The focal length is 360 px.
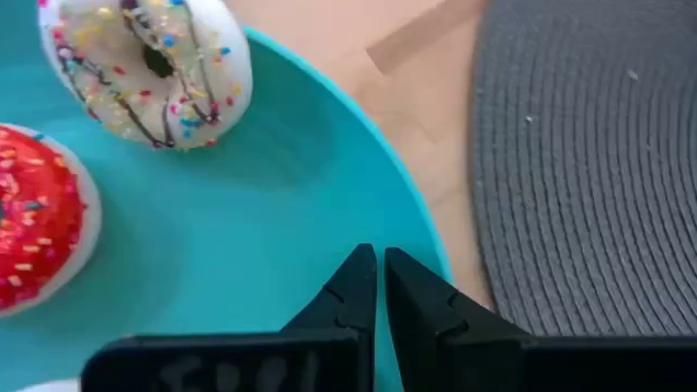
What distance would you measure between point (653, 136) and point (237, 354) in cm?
18.8

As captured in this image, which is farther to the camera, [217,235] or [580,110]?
[580,110]

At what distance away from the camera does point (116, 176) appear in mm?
105

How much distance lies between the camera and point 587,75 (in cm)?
14.9

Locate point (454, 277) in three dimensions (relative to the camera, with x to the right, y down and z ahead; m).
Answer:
(0.038, 0.029, 0.126)

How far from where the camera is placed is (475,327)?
0.197ft

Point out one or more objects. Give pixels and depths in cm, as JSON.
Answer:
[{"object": "white sprinkled donut", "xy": [151, 66], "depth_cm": 8.9}, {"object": "red-iced donut", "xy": [37, 218], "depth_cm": 8.1}]

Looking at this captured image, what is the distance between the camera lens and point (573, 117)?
145mm

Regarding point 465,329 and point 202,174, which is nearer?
point 465,329

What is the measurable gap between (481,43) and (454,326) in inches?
4.79

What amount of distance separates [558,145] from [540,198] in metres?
0.024

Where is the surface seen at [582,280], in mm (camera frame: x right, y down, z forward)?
(89, 33, 133)

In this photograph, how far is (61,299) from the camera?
0.325 feet

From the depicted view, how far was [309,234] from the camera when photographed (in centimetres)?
11.3

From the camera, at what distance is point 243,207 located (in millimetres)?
111

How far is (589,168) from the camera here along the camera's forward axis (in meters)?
0.142

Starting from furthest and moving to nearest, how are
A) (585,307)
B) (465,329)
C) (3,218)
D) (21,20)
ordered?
(585,307) → (21,20) → (3,218) → (465,329)

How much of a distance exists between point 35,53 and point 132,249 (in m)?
0.063
